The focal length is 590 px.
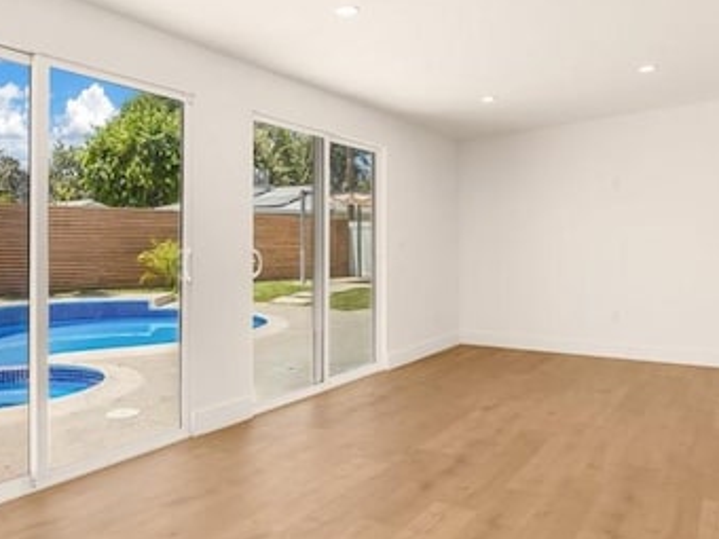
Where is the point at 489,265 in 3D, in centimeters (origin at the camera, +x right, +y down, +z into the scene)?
(159, -6, 722)

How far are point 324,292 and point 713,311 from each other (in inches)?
155

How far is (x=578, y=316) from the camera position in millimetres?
6659

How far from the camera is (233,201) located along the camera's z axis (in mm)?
4109

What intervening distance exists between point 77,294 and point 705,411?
174 inches

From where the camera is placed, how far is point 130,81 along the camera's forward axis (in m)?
3.46

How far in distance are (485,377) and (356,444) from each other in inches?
87.5

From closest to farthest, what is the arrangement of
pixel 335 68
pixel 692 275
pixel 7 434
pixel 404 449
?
1. pixel 7 434
2. pixel 404 449
3. pixel 335 68
4. pixel 692 275

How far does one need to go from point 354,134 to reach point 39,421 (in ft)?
11.5

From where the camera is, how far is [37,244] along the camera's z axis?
3013 millimetres

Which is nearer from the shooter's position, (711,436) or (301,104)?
(711,436)

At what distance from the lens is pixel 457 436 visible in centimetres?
389

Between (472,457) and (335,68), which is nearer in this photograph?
(472,457)

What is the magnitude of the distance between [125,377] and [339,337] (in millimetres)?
2247

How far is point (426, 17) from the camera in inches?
137

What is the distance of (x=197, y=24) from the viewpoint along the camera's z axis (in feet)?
11.4

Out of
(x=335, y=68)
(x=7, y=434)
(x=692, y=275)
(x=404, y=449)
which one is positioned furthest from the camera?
(x=692, y=275)

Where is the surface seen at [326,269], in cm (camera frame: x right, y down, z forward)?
(-29, -1, 515)

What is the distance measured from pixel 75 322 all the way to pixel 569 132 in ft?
18.2

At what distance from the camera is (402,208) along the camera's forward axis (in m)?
6.21

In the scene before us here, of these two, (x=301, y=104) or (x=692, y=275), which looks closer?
(x=301, y=104)

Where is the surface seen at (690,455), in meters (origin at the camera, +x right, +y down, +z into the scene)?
(1.96, 1.09, 3.55)

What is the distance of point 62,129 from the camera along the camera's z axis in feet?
10.4
